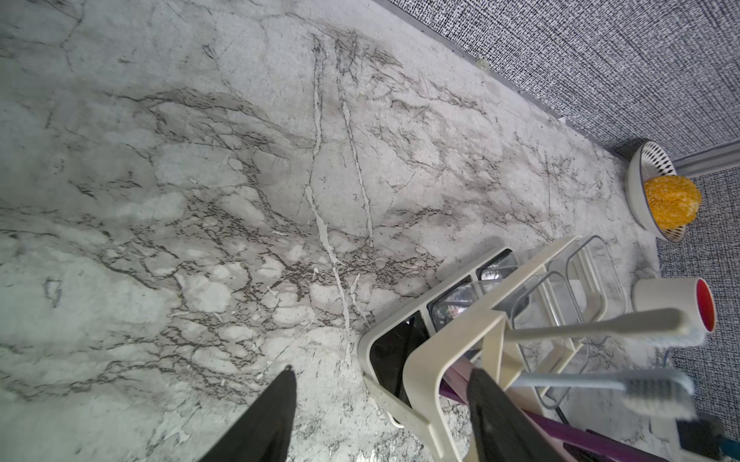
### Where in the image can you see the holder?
(418, 384)

